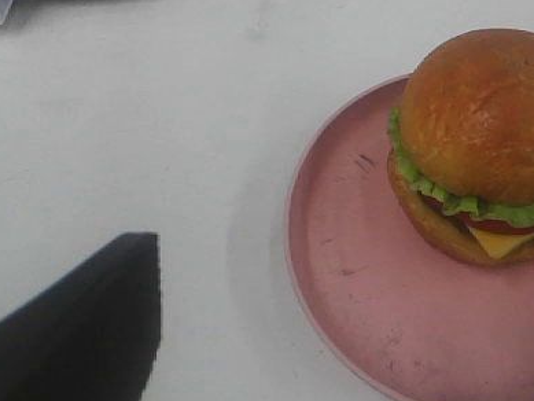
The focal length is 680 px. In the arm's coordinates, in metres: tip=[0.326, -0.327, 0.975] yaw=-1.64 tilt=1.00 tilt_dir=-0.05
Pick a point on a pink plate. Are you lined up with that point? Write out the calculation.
Pink plate: at (372, 268)
Going straight down, the gripper lands: below the image
Gap right in the image ≈ 0.008 m
Gap up in the image ≈ 0.098 m
Image right, in the arm's axes = (cos(yaw), sin(yaw)) = (cos(-1.64), sin(-1.64)) = (-0.069, -0.998)
Image up, in the arm's axes = (-sin(yaw), cos(yaw)) = (0.998, -0.069)
Move = gap right × image right + gap up × image up = 0.008 × (-0.069, -0.998) + 0.098 × (0.998, -0.069) = (0.097, -0.015) m
Goal = tip + move = (0.326, -0.327) + (0.097, -0.015) = (0.423, -0.342) m
Length of the move = √(0.097² + (-0.015)²) = 0.098 m
Lined up (within 0.02 m)? 0.098 ≥ 0.02, so no
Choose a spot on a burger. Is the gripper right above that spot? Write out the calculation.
Burger: at (503, 136)
Going straight down, the gripper lands: below the image
Gap right in the image ≈ 0.065 m
Gap up in the image ≈ 0.121 m
Image right, in the arm's axes = (cos(yaw), sin(yaw)) = (cos(-1.64), sin(-1.64)) = (-0.069, -0.998)
Image up, in the arm's axes = (-sin(yaw), cos(yaw)) = (0.998, -0.069)
Move = gap right × image right + gap up × image up = 0.065 × (-0.069, -0.998) + 0.121 × (0.998, -0.069) = (0.116, -0.073) m
Goal = tip + move = (0.326, -0.327) + (0.116, -0.073) = (0.442, -0.400) m
Length of the move = √(0.116² + (-0.073)²) = 0.137 m
Lined up (within 0.02 m)? 0.137 ≥ 0.02, so no
